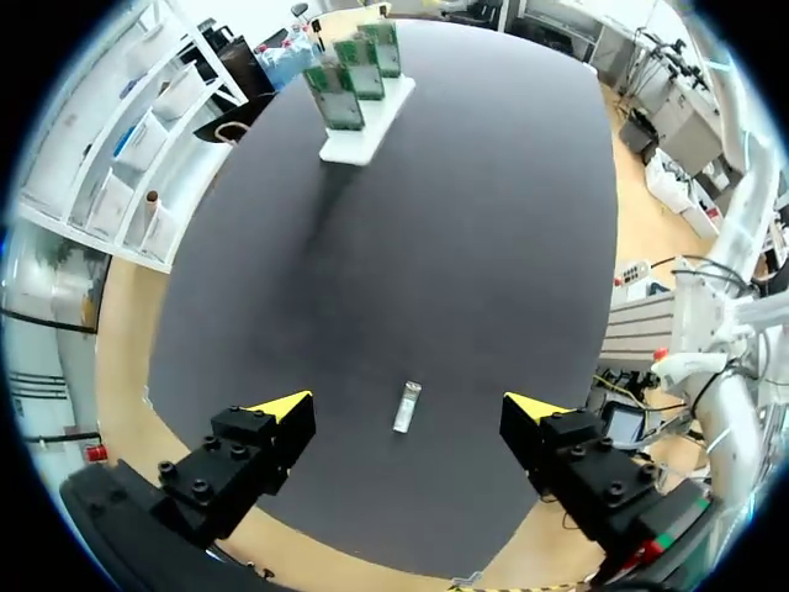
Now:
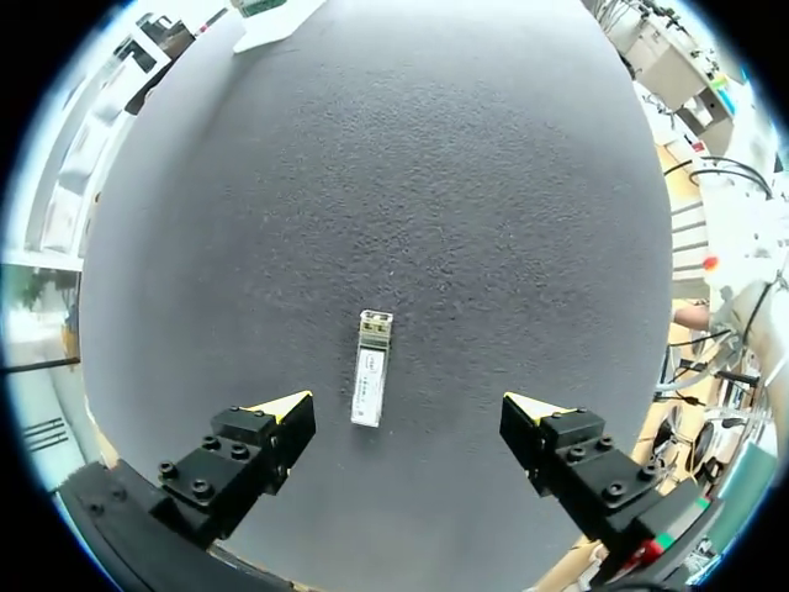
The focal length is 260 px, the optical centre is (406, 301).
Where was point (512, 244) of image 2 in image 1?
[480, 361]
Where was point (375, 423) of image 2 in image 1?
[405, 430]
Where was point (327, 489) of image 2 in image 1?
[372, 464]
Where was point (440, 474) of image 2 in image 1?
[431, 461]
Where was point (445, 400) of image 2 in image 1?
[438, 425]
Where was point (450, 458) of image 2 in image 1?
[436, 454]
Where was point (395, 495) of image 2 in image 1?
[406, 470]
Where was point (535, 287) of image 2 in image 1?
[488, 382]
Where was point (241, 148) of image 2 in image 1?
[343, 274]
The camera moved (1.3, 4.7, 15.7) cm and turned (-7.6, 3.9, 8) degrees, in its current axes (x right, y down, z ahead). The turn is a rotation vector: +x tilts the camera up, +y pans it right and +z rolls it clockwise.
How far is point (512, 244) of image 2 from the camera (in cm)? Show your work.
In image 1: (480, 361)
Lens distortion: too large to triangulate
Estimated depth ~ 12.3 cm
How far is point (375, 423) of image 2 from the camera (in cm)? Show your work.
In image 1: (405, 430)
Lens distortion: too large to triangulate
Estimated depth ~ 11.5 cm
